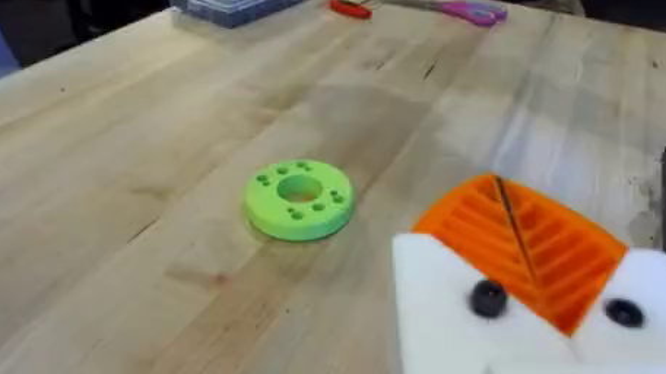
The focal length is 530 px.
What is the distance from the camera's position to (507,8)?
89.2 centimetres

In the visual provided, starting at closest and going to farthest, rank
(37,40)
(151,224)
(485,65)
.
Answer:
(151,224) < (485,65) < (37,40)

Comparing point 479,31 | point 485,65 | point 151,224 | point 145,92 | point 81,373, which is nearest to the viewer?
point 81,373

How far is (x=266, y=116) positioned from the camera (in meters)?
0.576

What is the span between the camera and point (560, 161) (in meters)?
0.522

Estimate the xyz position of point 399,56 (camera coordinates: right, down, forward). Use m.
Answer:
(0.091, -0.178, 0.715)

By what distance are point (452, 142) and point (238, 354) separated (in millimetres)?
314

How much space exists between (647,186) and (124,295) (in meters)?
0.466

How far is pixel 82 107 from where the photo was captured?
582 millimetres

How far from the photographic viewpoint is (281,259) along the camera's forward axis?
0.406 m

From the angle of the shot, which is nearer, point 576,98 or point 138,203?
point 138,203

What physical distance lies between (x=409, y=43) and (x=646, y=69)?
0.331 m

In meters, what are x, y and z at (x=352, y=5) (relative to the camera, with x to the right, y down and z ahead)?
(0.032, -0.287, 0.832)

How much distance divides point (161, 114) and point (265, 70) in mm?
149

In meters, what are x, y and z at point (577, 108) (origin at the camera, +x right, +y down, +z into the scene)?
(0.291, -0.093, 0.614)

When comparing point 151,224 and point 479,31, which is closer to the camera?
point 151,224

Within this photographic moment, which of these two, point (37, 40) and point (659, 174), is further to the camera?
point (37, 40)

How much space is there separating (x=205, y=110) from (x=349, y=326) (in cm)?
32.3

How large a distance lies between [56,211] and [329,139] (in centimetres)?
24.9

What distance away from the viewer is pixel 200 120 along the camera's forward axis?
0.566 m

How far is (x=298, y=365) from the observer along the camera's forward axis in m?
0.334

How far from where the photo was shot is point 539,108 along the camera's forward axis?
61.1 cm

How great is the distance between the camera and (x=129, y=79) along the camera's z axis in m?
0.634
